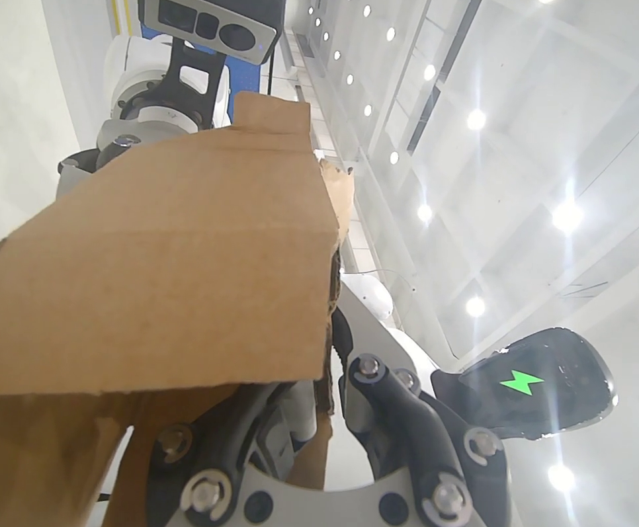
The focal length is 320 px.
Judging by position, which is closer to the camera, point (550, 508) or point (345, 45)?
point (550, 508)

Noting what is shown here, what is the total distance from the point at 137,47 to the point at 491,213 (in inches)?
191.05

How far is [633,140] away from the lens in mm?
2985

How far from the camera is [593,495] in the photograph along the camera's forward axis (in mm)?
2856

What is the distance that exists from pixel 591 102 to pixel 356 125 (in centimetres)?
425.5

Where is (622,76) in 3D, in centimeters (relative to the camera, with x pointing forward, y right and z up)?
(299.9, 306.3, 191.4)

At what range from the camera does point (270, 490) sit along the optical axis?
0.06 meters

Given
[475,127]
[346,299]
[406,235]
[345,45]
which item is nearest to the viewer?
[346,299]

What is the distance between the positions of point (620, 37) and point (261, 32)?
4658mm

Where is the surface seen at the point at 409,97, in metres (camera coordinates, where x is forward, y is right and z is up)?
(5.509, 1.550, 2.847)

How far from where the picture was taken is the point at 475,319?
4542 mm

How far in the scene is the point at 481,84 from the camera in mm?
4388

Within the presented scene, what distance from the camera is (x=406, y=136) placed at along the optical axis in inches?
221.66

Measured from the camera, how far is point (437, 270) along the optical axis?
519.8cm

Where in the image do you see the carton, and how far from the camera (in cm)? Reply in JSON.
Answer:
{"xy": [141, 274], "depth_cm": 5.9}

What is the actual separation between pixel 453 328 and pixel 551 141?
2820 mm

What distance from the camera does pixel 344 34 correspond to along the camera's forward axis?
689.0cm

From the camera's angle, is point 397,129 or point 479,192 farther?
point 397,129
